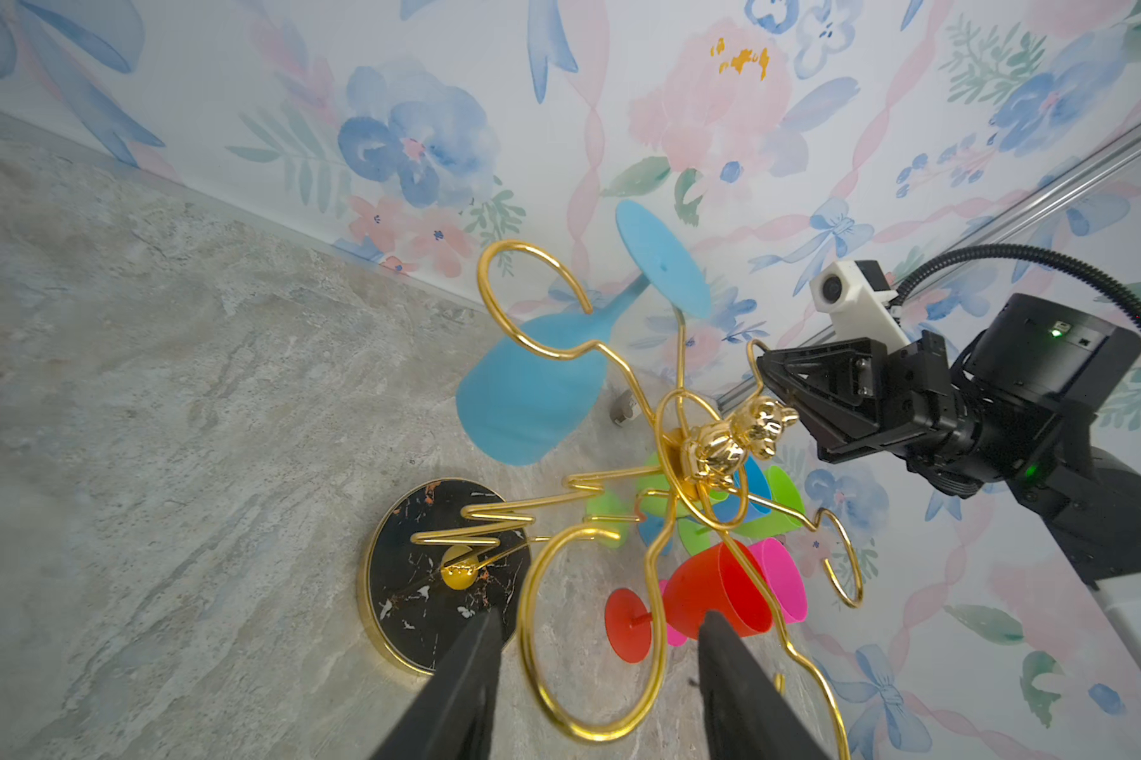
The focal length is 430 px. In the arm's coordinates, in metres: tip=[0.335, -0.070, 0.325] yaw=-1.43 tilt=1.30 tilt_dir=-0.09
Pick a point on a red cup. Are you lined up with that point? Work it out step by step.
Red cup: pixel (707, 584)
Going straight down, the gripper lands at: (277, 757)
Error right in the image ≈ 0.276 m
Error up in the image ≈ 0.121 m
Image right, in the arm's axes = (cos(yaw), sin(yaw)) = (cos(-1.43), sin(-1.43)) = (0.140, -0.990)
Image up, in the arm's axes = (-sin(yaw), cos(yaw)) = (0.990, 0.140)
Move = error right * image right + error up * image up = 0.276 * (0.140, -0.990) + 0.121 * (0.990, 0.140) = (0.158, -0.256) m
Target = tip + move = (0.335, -0.070) + (0.158, -0.256) = (0.493, -0.326) m
Length of the move = sqrt(0.158^2 + (-0.256)^2) = 0.301 m
Lined up (within 0.02 m)? 0.301 >= 0.02, so no
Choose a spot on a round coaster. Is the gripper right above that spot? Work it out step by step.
Round coaster: pixel (416, 613)
Going straight down, the gripper lands at: (277, 757)
Error right in the image ≈ 0.057 m
Error up in the image ≈ 0.087 m
Image right, in the arm's axes = (cos(yaw), sin(yaw)) = (cos(-1.43), sin(-1.43)) = (0.140, -0.990)
Image up, in the arm's axes = (-sin(yaw), cos(yaw)) = (0.990, 0.140)
Move = error right * image right + error up * image up = 0.057 * (0.140, -0.990) + 0.087 * (0.990, 0.140) = (0.094, -0.044) m
Target = tip + move = (0.335, -0.070) + (0.094, -0.044) = (0.429, -0.114) m
Length of the move = sqrt(0.094^2 + (-0.044)^2) = 0.104 m
Lined up (within 0.02 m)? 0.104 >= 0.02, so no
